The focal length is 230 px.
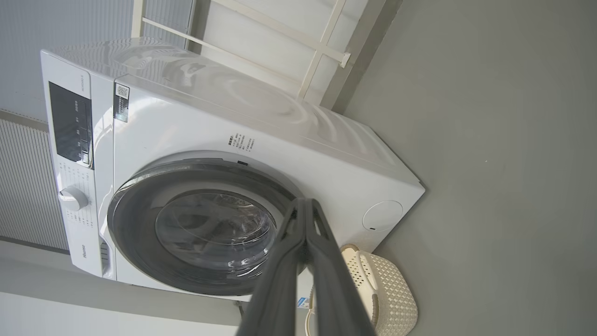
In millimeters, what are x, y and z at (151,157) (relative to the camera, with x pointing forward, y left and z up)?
(437, 283, 18)

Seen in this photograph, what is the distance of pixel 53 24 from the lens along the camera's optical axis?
0.93m

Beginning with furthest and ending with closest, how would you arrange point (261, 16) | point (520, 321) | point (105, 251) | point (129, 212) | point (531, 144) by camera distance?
point (261, 16), point (105, 251), point (129, 212), point (531, 144), point (520, 321)

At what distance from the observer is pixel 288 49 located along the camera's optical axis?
43.90 inches

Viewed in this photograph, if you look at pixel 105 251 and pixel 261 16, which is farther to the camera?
pixel 261 16

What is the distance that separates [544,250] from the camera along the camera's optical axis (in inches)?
12.79

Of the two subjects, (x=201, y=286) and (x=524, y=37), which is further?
(x=201, y=286)

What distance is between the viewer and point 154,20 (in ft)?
3.28

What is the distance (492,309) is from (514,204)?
181 mm

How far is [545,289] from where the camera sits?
308mm

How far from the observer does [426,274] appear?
0.51 metres

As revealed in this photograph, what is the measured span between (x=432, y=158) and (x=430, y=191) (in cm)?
8.8

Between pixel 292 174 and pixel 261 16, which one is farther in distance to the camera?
pixel 261 16

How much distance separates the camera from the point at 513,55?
1.476 feet

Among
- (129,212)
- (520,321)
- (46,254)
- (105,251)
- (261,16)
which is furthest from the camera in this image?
(46,254)

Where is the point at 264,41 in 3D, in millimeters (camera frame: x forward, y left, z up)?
(1089, 161, 602)

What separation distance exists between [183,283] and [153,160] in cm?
34.9

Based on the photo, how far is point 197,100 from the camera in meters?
0.42

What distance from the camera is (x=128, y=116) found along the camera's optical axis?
38.7 centimetres

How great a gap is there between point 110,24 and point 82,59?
0.90 meters

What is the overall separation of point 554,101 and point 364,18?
969 mm

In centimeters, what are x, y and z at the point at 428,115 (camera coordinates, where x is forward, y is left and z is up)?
(64.1, -36.9, 14.7)

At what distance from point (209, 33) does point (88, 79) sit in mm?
858
